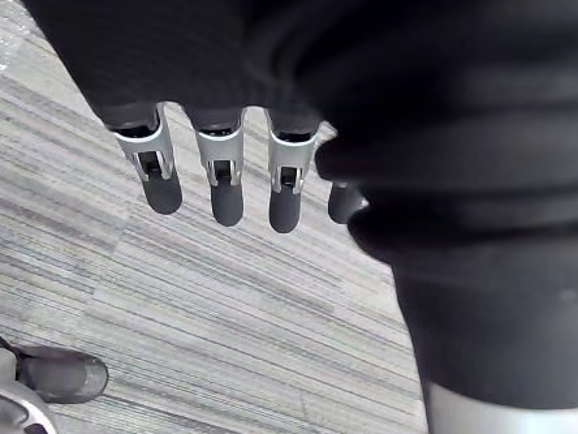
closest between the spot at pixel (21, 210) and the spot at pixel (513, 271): The spot at pixel (513, 271).
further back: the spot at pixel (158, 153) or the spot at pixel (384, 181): The spot at pixel (158, 153).
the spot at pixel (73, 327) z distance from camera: 515 millimetres.
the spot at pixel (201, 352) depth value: 576 millimetres.
